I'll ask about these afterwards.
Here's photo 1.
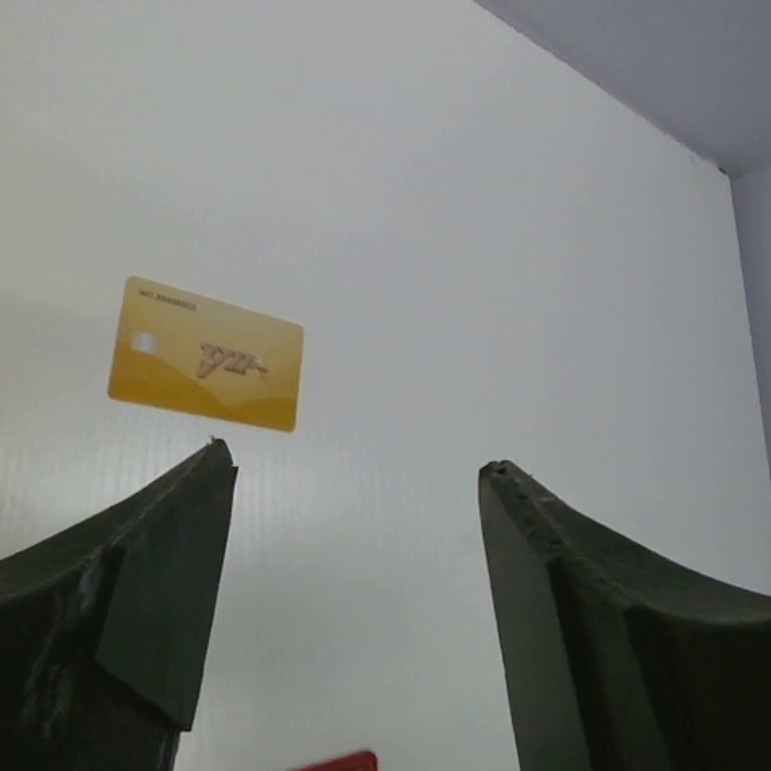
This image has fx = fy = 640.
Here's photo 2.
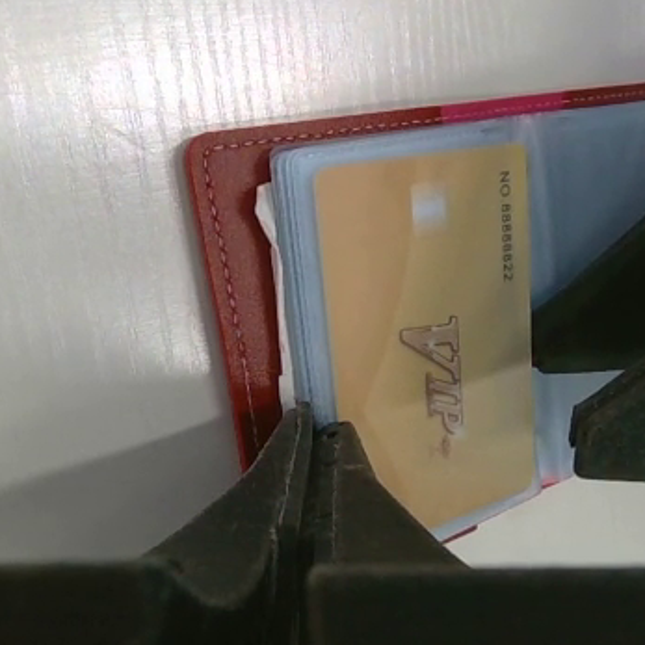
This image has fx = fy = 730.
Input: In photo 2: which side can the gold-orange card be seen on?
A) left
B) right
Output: B)
